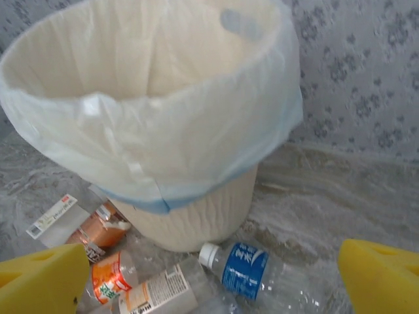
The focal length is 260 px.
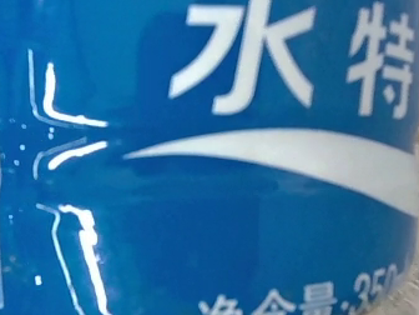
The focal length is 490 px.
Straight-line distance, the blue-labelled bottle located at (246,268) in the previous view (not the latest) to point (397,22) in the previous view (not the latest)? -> 378 mm
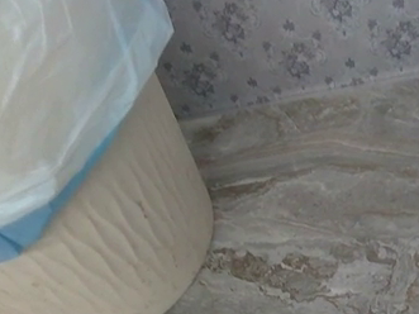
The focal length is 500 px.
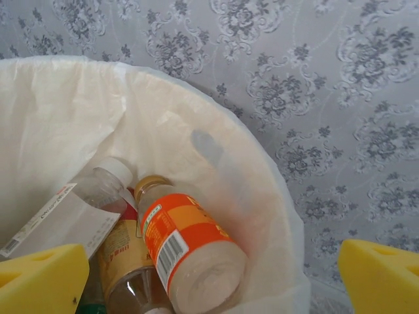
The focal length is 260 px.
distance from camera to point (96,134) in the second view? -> 51 mm
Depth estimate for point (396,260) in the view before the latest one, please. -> 397 mm
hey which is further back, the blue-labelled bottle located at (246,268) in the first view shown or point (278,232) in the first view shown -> point (278,232) in the first view shown
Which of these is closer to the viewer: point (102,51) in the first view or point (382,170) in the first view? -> point (102,51) in the first view
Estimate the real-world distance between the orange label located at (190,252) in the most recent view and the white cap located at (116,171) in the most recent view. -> 154 mm
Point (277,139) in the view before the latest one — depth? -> 534 mm
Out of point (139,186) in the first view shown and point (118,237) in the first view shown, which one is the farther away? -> point (118,237) in the first view shown
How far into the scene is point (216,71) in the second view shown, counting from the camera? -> 51 mm
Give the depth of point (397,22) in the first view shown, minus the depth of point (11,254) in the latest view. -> 129 mm
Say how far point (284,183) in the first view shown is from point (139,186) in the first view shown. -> 314 mm
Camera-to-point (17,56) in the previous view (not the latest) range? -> 238 mm
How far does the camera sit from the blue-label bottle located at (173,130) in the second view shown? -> 50 mm
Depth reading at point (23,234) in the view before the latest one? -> 293 mm
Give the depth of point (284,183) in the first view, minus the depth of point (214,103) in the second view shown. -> 415 mm
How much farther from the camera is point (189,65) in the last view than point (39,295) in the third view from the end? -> 215 mm
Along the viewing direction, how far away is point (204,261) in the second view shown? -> 50 mm
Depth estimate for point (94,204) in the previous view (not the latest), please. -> 321 mm
